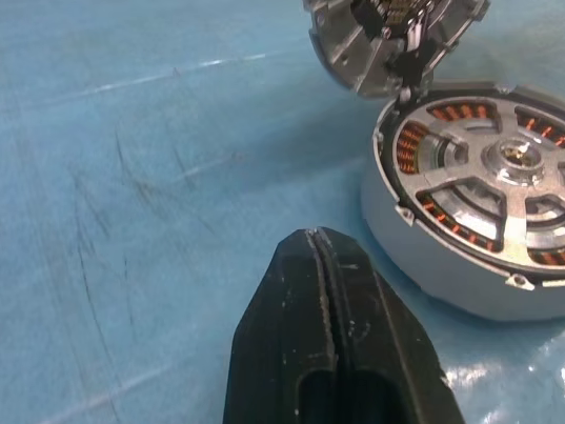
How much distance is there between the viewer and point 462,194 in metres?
0.14

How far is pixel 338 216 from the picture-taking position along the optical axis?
0.16 metres

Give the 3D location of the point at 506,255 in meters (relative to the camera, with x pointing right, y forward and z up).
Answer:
(0.064, 0.120, -0.012)

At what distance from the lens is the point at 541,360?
13.9cm

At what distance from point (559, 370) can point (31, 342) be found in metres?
0.17

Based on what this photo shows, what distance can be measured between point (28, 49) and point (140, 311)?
179mm

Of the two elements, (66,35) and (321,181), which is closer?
(321,181)

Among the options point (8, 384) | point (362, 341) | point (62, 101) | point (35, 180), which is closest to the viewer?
point (362, 341)

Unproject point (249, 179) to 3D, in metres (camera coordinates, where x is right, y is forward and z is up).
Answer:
(-0.014, 0.172, 0.013)

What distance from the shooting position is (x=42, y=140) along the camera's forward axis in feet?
0.58

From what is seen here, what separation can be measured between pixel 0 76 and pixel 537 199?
0.814ft

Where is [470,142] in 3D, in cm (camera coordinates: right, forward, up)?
(6.7, 15.0, 2.5)

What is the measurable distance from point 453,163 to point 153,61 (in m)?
0.16

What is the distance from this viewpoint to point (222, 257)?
0.15 meters

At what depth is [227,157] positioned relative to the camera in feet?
0.59

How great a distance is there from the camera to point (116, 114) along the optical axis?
0.629 feet

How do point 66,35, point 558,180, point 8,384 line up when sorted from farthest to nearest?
point 66,35, point 558,180, point 8,384

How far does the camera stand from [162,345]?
0.13 metres

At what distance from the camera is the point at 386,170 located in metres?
0.14

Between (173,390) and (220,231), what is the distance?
0.189 feet

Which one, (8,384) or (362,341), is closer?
(362,341)

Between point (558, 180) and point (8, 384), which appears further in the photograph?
point (558, 180)

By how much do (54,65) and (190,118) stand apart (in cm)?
8.8
